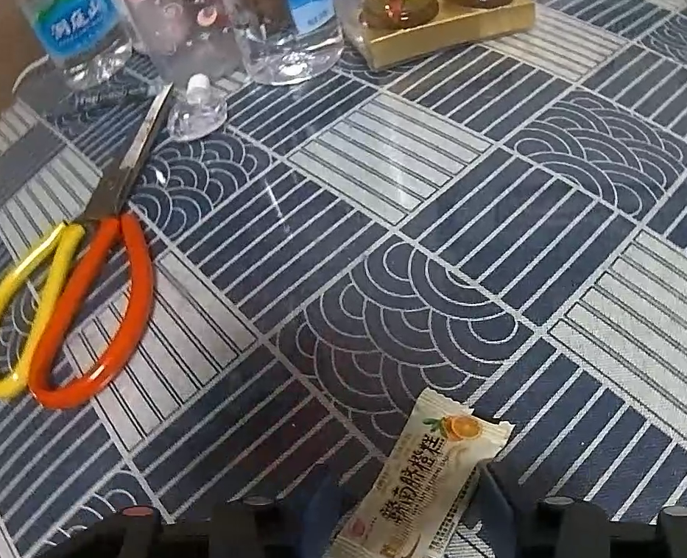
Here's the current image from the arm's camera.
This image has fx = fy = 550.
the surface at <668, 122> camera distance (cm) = 23.2
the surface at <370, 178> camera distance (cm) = 24.3
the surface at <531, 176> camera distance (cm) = 22.6
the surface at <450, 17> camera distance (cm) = 27.8
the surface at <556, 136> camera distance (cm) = 23.7
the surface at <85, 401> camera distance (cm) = 20.8
